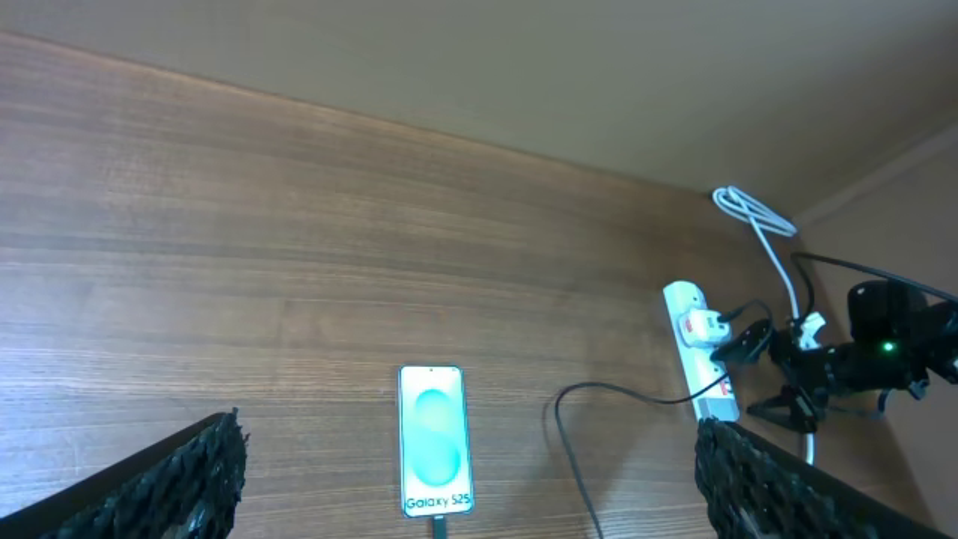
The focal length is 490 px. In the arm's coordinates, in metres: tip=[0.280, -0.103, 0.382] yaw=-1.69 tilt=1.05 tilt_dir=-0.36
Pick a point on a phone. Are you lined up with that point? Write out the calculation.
Phone: pixel (436, 458)
Going straight down, the gripper lands at: (298, 532)
Offset right in the image ≈ 0.119 m
Offset up in the image ≈ 0.069 m
Image right, in the arm's axes = (cos(yaw), sin(yaw)) = (cos(-1.69), sin(-1.69)) = (-0.119, -0.993)
Image up, in the arm's axes = (-sin(yaw), cos(yaw)) = (0.993, -0.119)
Move = offset right × image right + offset up × image up = 0.119 × (-0.119, -0.993) + 0.069 × (0.993, -0.119) = (0.054, -0.126) m
Goal = tip + move = (0.280, -0.103) + (0.054, -0.126) = (0.334, -0.229) m
Distance to move = √(0.054² + (-0.126)²) = 0.137 m
Lined up (within 0.02 m)? 0.137 ≥ 0.02, so no
